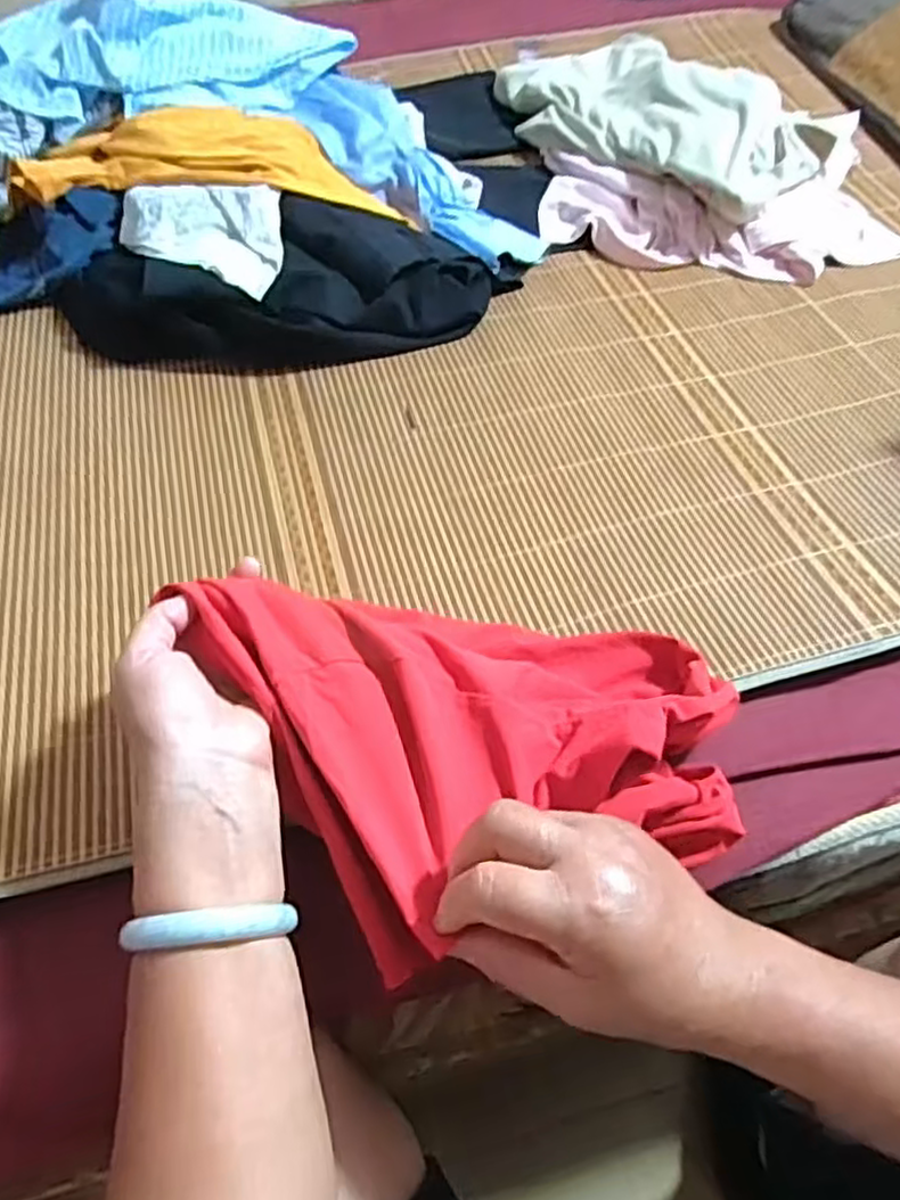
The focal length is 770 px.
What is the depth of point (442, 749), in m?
0.368
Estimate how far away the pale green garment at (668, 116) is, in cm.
87.4
